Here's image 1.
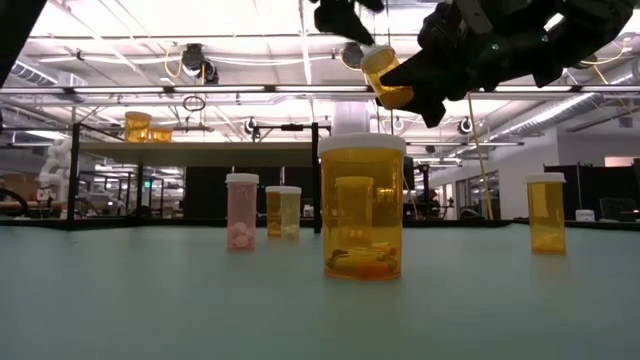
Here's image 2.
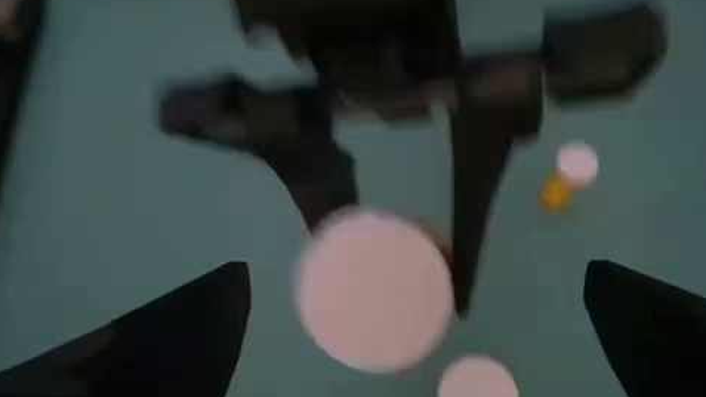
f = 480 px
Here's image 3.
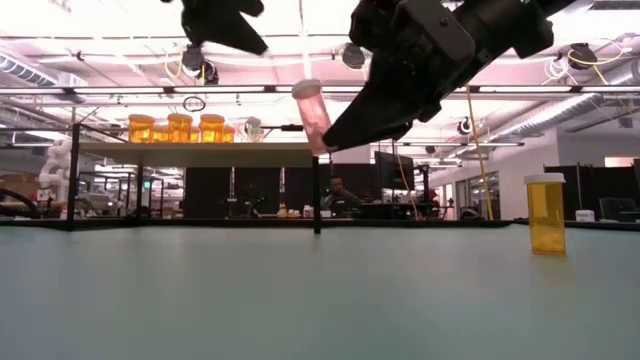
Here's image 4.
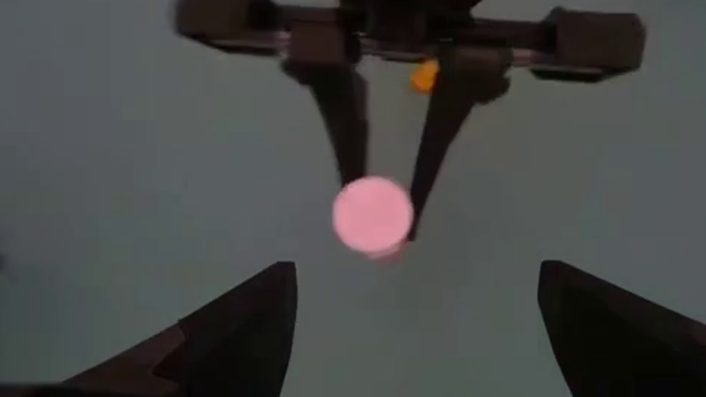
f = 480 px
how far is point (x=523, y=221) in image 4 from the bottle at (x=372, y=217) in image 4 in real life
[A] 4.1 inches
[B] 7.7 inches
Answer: [B]
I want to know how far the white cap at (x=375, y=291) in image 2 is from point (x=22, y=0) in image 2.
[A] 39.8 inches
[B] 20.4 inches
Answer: [B]
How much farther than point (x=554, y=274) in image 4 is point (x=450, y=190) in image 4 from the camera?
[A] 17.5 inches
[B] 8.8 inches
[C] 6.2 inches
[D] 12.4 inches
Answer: [B]
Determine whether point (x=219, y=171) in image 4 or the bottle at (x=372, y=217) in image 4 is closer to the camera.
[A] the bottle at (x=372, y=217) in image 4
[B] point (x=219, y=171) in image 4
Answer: [A]
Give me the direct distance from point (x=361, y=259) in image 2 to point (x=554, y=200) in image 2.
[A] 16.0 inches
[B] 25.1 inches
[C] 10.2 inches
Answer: [C]
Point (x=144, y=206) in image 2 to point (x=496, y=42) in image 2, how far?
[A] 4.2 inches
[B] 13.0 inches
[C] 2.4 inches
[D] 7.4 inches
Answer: [B]
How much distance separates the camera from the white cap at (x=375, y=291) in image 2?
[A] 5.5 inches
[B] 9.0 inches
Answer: [A]
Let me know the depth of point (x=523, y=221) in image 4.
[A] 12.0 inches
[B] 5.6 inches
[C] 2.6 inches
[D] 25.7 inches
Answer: [A]
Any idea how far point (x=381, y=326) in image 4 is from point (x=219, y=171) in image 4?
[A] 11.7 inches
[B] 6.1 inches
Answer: [B]
